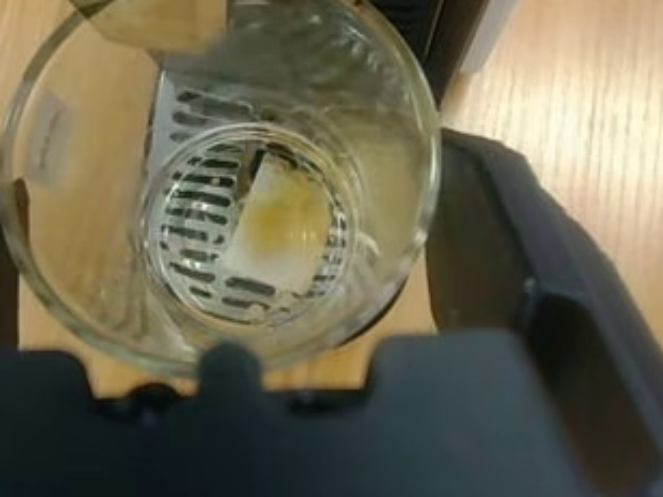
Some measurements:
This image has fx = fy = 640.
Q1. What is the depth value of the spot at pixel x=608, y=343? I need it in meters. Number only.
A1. 0.078

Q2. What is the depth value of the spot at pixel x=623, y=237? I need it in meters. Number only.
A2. 0.209

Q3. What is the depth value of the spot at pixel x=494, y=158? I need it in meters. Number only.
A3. 0.108

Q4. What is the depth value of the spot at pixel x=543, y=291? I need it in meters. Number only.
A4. 0.083

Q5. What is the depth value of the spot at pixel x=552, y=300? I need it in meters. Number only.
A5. 0.083

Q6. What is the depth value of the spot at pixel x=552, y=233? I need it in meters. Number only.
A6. 0.092

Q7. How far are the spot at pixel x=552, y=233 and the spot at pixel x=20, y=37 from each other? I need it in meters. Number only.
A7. 0.210

